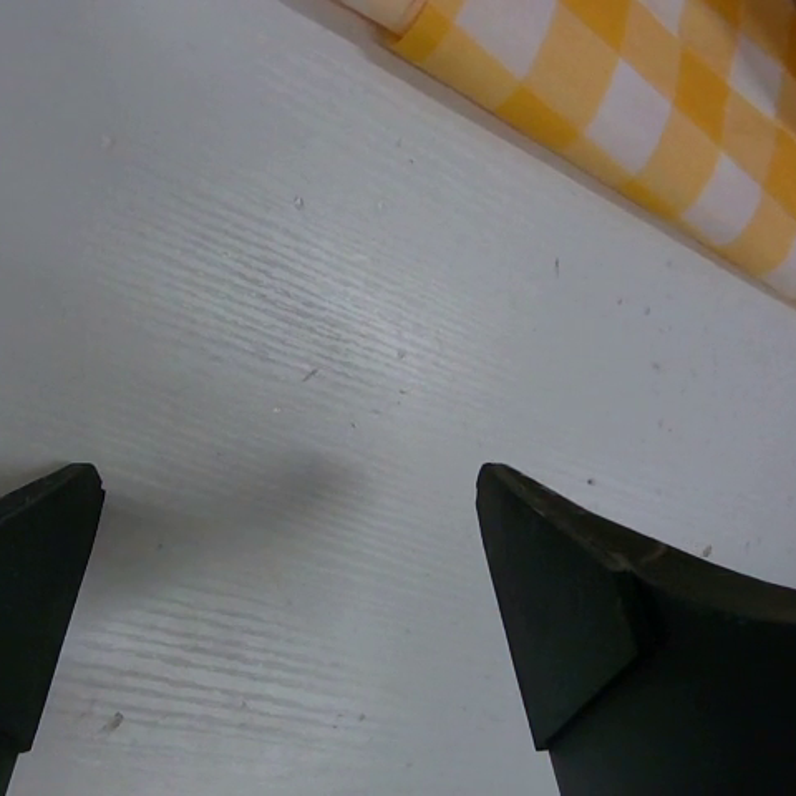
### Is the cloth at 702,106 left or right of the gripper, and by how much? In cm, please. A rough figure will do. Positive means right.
+13

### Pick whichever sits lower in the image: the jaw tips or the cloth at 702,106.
the jaw tips

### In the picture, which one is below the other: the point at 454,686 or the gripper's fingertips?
the point at 454,686

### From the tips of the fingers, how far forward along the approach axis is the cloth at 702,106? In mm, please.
122

